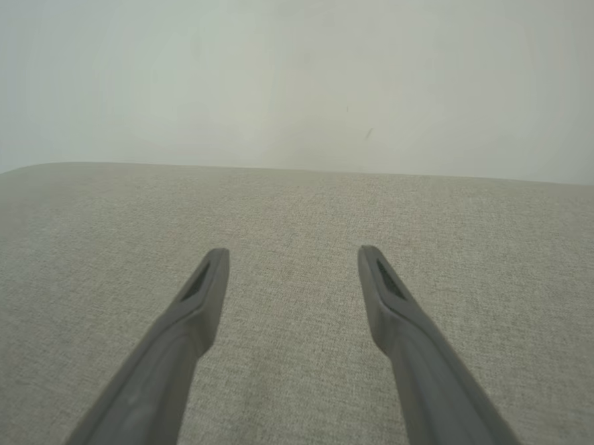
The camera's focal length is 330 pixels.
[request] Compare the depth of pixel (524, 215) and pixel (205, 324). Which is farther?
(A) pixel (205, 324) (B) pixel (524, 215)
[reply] B
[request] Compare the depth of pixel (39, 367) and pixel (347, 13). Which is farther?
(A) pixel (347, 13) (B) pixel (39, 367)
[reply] A
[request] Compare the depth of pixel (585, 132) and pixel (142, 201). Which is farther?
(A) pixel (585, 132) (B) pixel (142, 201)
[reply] A
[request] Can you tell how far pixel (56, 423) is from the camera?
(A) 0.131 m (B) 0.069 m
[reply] A
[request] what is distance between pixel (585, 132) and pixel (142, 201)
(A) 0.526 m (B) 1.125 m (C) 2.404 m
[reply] A
